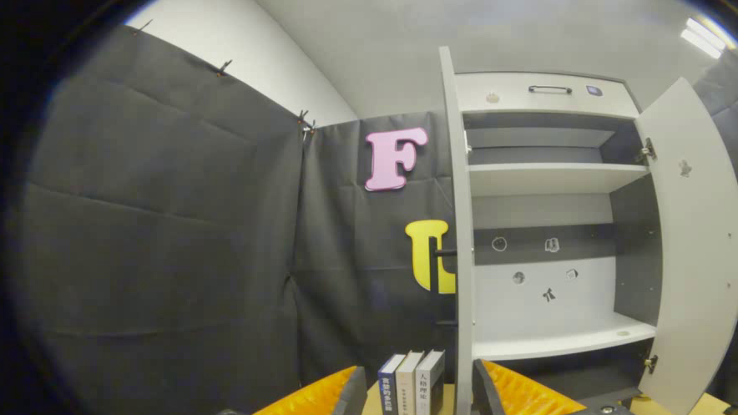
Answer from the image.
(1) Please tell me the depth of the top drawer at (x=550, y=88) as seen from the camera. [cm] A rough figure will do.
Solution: 46 centimetres
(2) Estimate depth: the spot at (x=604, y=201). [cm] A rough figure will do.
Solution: 56 centimetres
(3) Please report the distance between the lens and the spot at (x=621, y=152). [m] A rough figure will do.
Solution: 0.46 metres
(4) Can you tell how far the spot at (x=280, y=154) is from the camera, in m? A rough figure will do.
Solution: 1.19 metres
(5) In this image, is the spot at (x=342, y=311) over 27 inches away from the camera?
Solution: Yes
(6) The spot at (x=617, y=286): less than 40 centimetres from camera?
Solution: No
